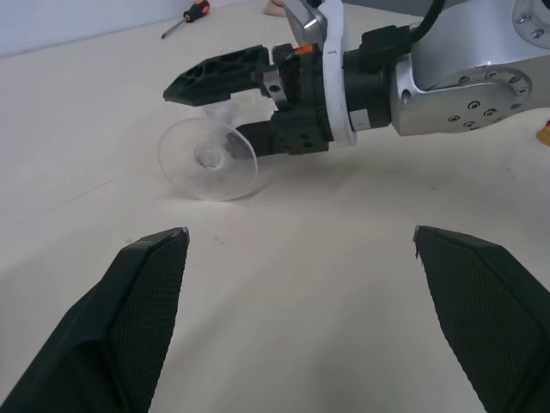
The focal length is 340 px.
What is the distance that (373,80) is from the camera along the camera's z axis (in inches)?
7.47

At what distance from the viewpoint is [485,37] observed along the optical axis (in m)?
0.162

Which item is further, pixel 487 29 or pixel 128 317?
pixel 487 29

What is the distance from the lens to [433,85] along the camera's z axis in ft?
0.570

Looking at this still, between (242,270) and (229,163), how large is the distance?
86mm

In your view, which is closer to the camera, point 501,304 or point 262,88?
point 501,304

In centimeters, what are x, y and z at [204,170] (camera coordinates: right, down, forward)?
(-5.4, -2.8, 26.0)

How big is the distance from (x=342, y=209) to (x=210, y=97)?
120 mm

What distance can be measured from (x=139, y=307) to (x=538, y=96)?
0.704ft

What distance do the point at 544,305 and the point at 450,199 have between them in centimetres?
21.8

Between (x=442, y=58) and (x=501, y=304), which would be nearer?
(x=501, y=304)

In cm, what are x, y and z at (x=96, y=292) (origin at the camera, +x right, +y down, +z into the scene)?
(-3.4, 1.6, 6.5)

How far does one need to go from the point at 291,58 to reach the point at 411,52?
0.216 ft

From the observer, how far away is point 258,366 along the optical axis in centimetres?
16.5

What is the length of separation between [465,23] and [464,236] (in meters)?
0.134

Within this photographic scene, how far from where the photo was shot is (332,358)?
0.166m

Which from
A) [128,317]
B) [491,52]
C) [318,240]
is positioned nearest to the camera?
[128,317]

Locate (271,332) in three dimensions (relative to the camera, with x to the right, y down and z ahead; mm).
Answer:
(-1, 66, 178)

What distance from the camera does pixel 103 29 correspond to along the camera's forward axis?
0.556m

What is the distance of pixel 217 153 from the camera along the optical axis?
25.4 centimetres

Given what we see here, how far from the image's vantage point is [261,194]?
0.259 meters

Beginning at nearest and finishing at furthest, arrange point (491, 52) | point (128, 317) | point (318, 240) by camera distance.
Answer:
1. point (128, 317)
2. point (491, 52)
3. point (318, 240)

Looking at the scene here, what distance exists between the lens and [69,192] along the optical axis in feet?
0.862
